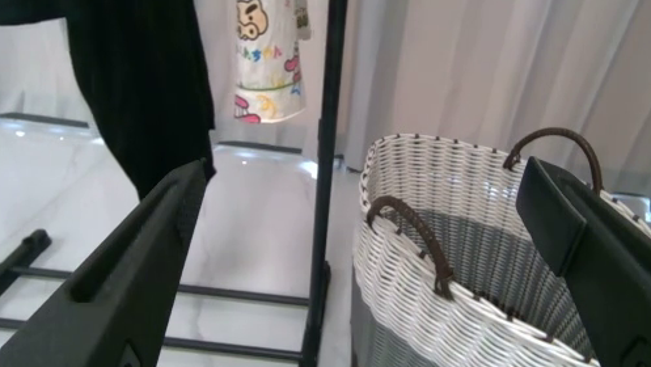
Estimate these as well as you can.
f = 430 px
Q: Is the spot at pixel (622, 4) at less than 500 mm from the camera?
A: No
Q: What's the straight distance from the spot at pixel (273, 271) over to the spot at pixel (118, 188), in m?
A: Approximately 0.584 m
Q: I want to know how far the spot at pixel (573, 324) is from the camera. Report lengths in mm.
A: Approximately 673 mm
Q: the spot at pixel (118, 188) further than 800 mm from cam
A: Yes
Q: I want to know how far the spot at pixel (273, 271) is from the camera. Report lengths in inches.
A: Approximately 41.8 in
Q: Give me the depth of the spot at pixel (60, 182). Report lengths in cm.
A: Approximately 128.9 cm
